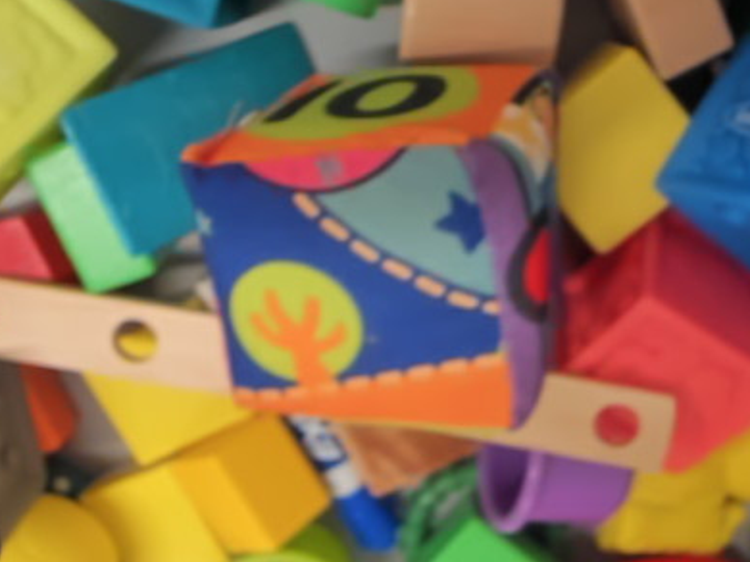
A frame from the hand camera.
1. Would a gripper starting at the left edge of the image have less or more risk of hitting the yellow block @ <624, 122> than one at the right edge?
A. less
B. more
A
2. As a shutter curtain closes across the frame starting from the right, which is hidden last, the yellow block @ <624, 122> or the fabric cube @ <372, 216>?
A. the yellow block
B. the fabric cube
B
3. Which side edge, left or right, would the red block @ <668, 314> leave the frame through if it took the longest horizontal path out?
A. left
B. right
A
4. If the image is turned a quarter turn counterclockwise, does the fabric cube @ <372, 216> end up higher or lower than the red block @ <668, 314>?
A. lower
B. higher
A
